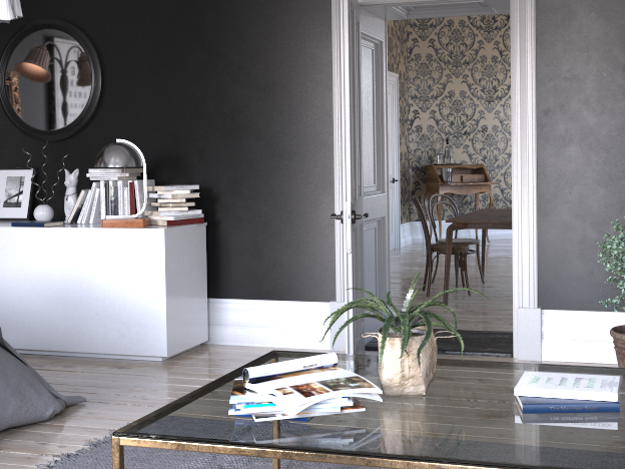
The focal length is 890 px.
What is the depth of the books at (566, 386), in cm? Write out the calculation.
Endpoints: (516, 384), (618, 390)
Actual span ≈ 32.0 cm
Span in the image = √((618 - 516)² + (390 - 384)²) = 102 px
Depth = focal length · actual span / span in the image = 890 · 32.0 / 102 = 279.2 cm
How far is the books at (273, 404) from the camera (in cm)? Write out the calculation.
Endpoints: (229, 404), (352, 403)
Actual span ≈ 36.9 cm
Span in the image = √((352 - 229)² + (404 - 403)²) = 123 px
Depth = focal length · actual span / span in the image = 890 · 36.9 / 123 = 267.0 cm
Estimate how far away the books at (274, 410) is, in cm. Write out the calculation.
Endpoints: (229, 408), (348, 407)
Actual span ≈ 35.5 cm
Span in the image = √((348 - 229)² + (408 - 407)²) = 119 px
Depth = focal length · actual span / span in the image = 890 · 35.5 / 119 = 265.5 cm
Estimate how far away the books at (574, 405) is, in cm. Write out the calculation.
Endpoints: (517, 405), (619, 405)
Actual span ≈ 31.4 cm
Span in the image = 619 - 517 = 102 px
Depth = focal length · actual span / span in the image = 890 · 31.4 / 102 = 274.0 cm
